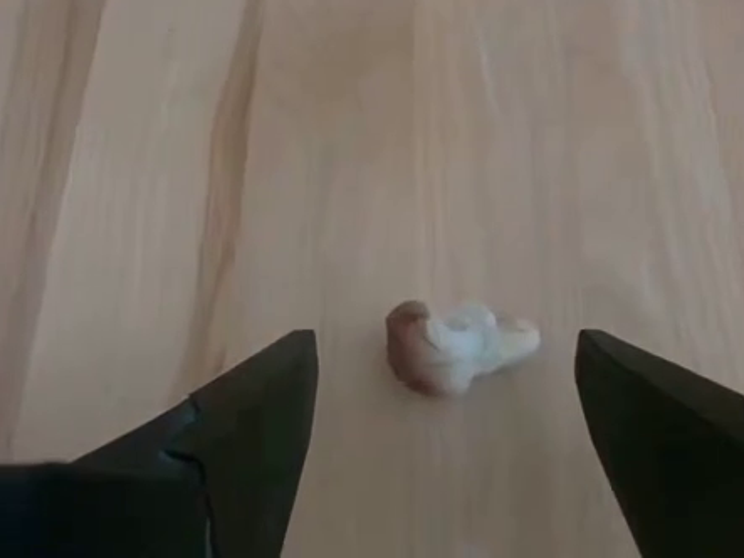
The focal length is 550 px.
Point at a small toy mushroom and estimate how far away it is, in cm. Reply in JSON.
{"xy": [450, 348], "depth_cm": 11.9}
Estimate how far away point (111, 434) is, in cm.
12.9
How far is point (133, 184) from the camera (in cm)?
14.7
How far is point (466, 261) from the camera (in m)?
0.15
